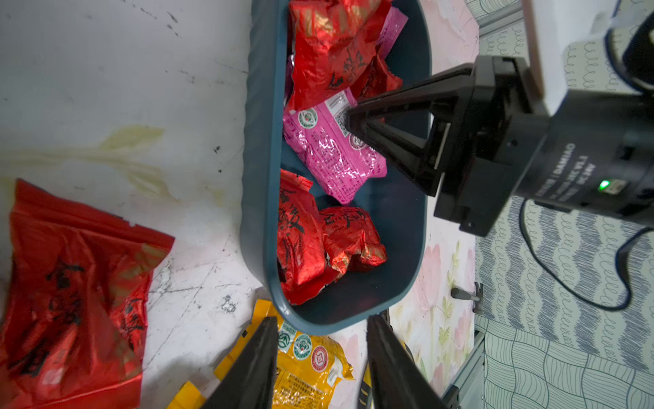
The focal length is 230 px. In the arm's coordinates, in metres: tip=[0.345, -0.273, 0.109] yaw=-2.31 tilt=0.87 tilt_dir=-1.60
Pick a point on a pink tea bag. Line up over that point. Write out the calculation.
Pink tea bag: at (333, 156)
Spot straight below the gripper: (287, 309)
Gap right in the picture ≈ 0.054 m
Gap up in the picture ≈ 0.085 m
Picture right, in the arm's axes = (cos(yaw), sin(yaw)) = (cos(-2.31), sin(-2.31)) = (-0.674, -0.739)
Picture up, in the arm's axes = (-sin(yaw), cos(yaw)) = (0.739, -0.674)
Move = gap right · picture right + gap up · picture up = 0.054 · (-0.674, -0.739) + 0.085 · (0.739, -0.674) = (0.026, -0.097) m
Goal = tip + move = (0.345, -0.273) + (0.026, -0.097) = (0.371, -0.370) m
Distance to move = √(0.026² + (-0.097)²) = 0.100 m
Lined up already (within 0.02 m)? 0.100 ≥ 0.02, so no
